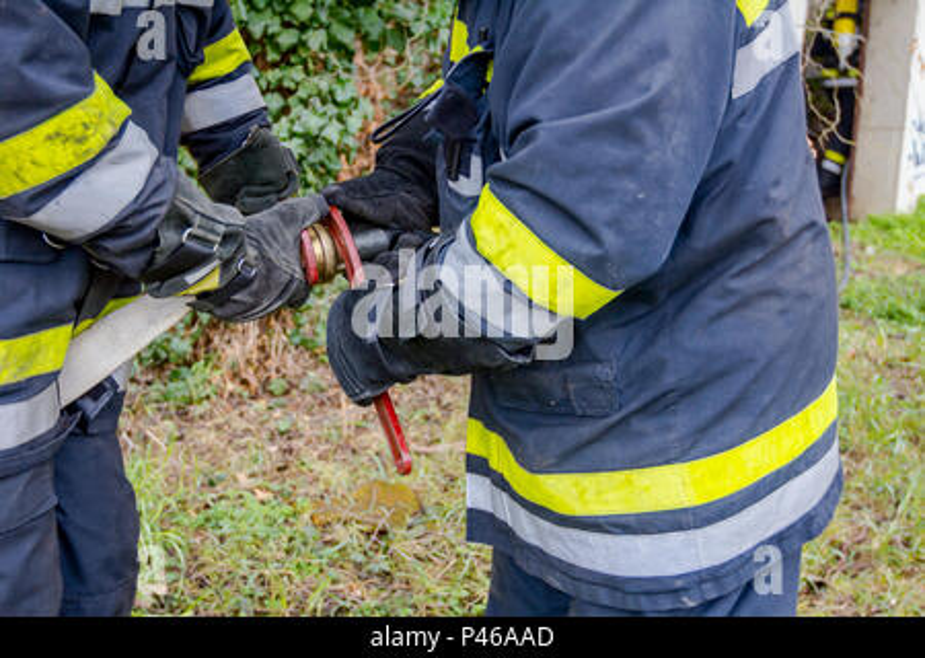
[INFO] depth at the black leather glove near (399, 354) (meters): 1.44
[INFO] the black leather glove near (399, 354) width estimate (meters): 0.16
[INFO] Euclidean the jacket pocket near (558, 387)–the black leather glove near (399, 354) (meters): 0.19
